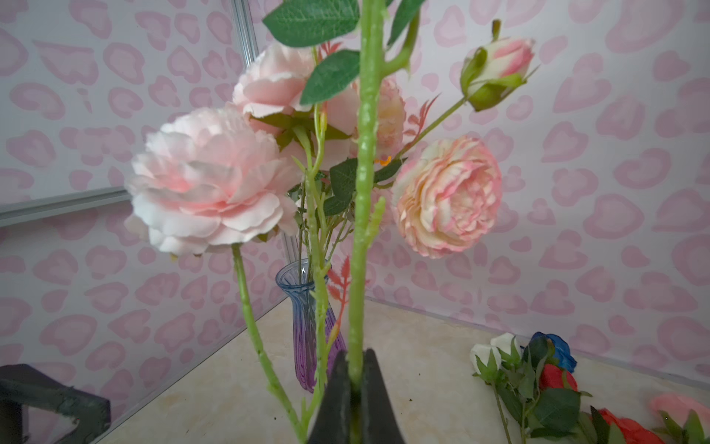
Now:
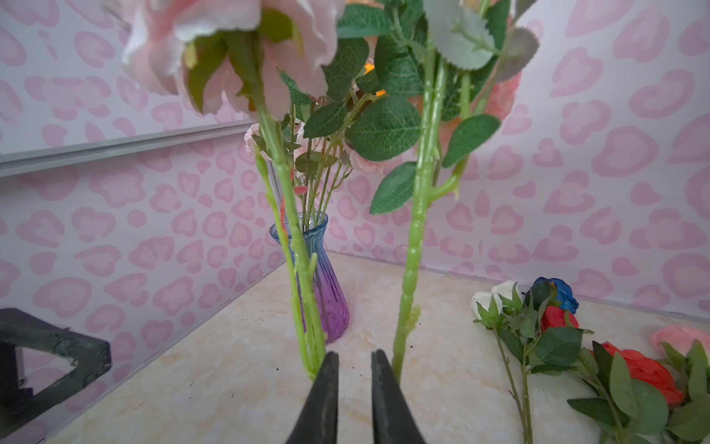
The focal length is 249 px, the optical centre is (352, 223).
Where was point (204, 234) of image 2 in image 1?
[209, 270]
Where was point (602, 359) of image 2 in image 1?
[600, 429]
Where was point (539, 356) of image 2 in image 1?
[538, 419]
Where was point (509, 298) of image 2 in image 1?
[508, 352]
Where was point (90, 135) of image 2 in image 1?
[112, 179]
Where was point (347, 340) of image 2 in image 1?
hidden
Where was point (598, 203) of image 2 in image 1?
[591, 261]
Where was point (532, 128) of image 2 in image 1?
[526, 188]
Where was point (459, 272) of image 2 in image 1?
[459, 319]
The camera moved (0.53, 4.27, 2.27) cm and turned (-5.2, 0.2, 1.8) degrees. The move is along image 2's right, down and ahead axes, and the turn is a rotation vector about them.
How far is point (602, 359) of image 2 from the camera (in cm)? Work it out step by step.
Same point in image 1: (600, 429)
Lens distortion: small, but non-square pixels can throw off triangulation
Estimated depth ≈ 31.4 cm
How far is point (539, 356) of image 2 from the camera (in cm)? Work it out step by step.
Same point in image 1: (538, 419)
Lens distortion: small, but non-square pixels can throw off triangulation
Estimated depth ≈ 36.1 cm
